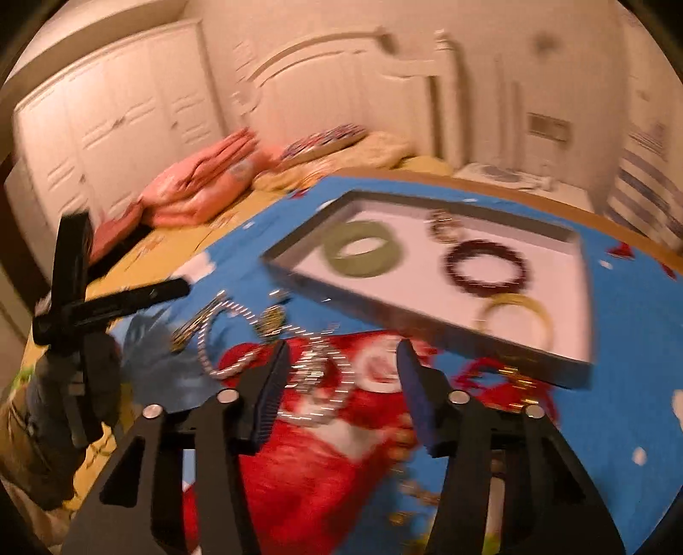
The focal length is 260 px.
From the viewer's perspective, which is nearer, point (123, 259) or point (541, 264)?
point (541, 264)

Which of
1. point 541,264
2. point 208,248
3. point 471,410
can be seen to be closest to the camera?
point 471,410

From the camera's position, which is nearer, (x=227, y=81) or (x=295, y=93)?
(x=295, y=93)

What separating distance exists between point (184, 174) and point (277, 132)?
0.818 meters

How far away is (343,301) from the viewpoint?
207 millimetres

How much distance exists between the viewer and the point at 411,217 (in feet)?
1.025

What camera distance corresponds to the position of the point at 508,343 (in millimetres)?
131

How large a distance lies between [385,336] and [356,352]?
2.5cm

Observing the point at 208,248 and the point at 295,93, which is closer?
the point at 208,248

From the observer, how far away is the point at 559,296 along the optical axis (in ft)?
0.579

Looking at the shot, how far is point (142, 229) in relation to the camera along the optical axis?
1.072 meters

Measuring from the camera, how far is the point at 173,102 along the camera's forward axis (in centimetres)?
140.5

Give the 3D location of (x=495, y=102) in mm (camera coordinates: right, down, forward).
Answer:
(568, -670, 688)

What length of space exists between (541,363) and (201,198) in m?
1.109

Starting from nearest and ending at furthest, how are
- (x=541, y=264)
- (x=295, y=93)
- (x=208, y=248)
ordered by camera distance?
(x=541, y=264), (x=208, y=248), (x=295, y=93)

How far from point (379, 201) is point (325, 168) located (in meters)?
0.611

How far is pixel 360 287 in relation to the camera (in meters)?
0.237

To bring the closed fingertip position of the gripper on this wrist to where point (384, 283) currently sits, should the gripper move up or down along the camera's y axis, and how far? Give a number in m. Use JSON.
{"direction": "up", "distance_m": 0.035}

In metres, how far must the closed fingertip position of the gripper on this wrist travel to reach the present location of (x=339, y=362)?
0.054

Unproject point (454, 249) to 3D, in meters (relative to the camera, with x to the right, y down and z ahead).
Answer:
(0.107, -0.031, 0.236)

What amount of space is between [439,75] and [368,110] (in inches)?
15.54

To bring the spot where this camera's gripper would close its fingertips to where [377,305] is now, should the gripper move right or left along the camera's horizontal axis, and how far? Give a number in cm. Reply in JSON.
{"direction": "right", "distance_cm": 2.3}

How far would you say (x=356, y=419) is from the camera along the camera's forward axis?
0.483 ft

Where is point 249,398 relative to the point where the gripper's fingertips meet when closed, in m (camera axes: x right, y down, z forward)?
(-0.031, 0.001, -0.055)

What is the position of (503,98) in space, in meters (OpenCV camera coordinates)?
(0.588, -0.674, 0.654)

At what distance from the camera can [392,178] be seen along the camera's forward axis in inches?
16.86

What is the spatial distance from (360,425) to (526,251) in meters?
0.234
